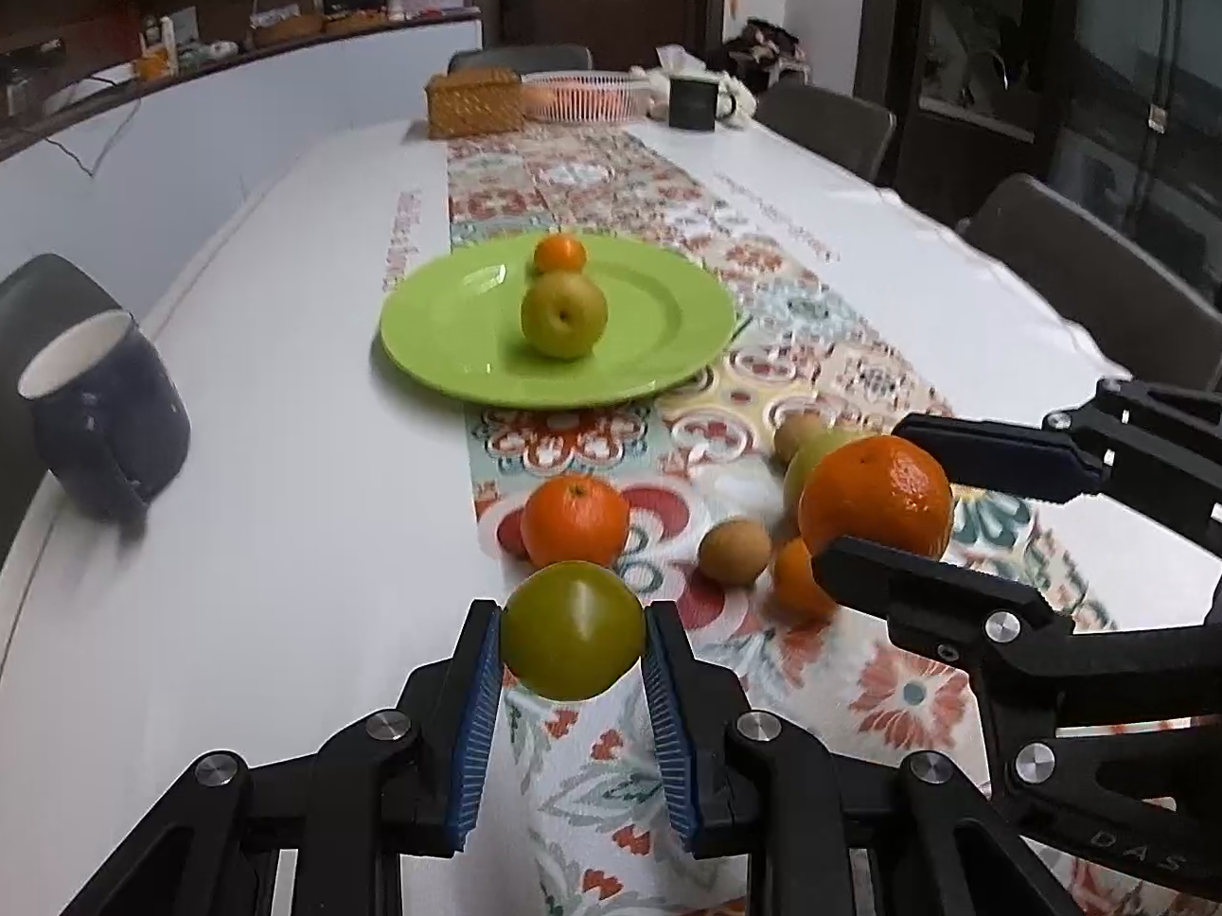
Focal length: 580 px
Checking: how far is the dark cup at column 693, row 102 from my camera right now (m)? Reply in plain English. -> The dark cup at column 693, row 102 is at a depth of 0.829 metres.
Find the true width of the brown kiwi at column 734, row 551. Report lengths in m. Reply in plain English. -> The breadth of the brown kiwi at column 734, row 551 is about 0.026 metres.
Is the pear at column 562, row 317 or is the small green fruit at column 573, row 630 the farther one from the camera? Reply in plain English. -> Between the pear at column 562, row 317 and the small green fruit at column 573, row 630, the more distant from the lens is the pear.
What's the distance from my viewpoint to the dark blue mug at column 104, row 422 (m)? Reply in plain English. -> Relative to the camera, the dark blue mug at column 104, row 422 sits at a depth of 0.214 metres.
